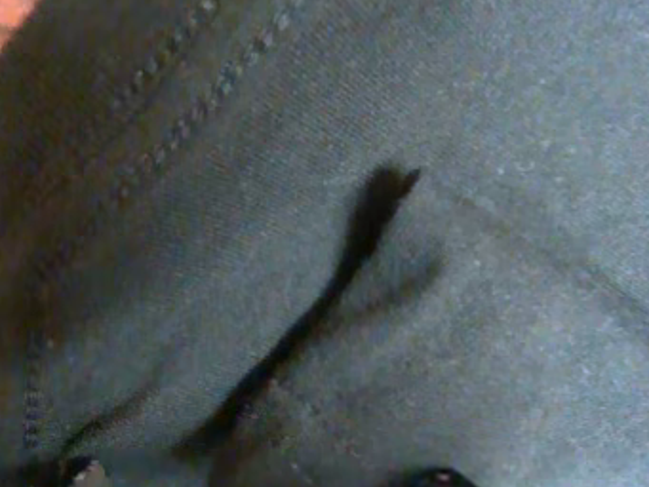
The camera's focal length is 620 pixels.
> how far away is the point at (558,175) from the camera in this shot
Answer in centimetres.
9.9
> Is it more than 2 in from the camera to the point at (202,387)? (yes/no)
Yes
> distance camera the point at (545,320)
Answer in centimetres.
10.0
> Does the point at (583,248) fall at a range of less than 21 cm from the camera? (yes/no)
Yes
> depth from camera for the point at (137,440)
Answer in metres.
0.087
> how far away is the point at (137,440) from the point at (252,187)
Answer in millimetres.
41
